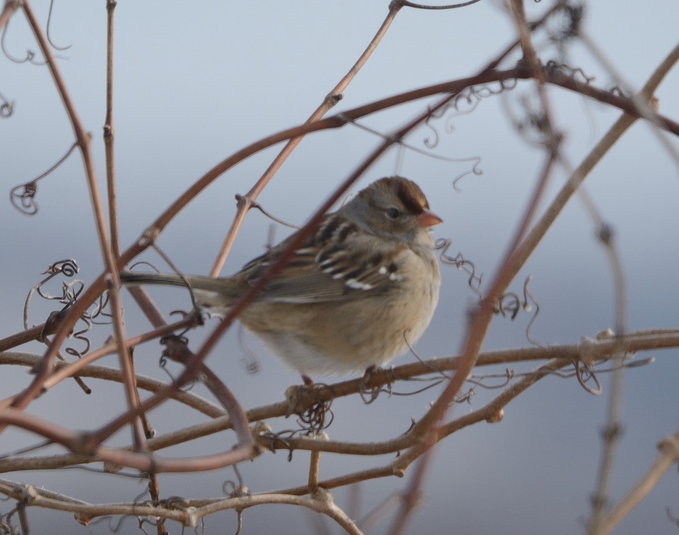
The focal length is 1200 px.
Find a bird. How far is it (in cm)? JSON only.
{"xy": [338, 285], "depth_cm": 50.0}
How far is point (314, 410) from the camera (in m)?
0.419
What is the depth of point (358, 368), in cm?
48.7
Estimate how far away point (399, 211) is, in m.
0.540
